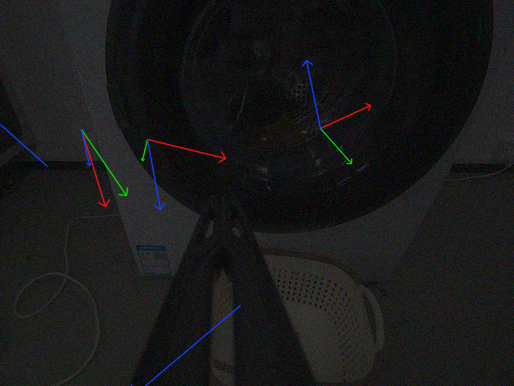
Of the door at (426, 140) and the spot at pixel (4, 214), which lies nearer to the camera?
door at (426, 140)

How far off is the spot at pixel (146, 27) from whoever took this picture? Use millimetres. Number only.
309

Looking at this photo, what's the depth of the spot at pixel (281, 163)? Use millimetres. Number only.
480

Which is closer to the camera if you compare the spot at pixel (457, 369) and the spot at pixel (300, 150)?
spot at pixel (300, 150)

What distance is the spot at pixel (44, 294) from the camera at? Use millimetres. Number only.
603

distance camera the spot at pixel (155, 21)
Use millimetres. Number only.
309

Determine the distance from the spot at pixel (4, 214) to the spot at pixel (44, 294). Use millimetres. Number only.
474

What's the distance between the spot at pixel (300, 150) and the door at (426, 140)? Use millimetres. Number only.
183

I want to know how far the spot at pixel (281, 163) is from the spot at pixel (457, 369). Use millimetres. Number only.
543

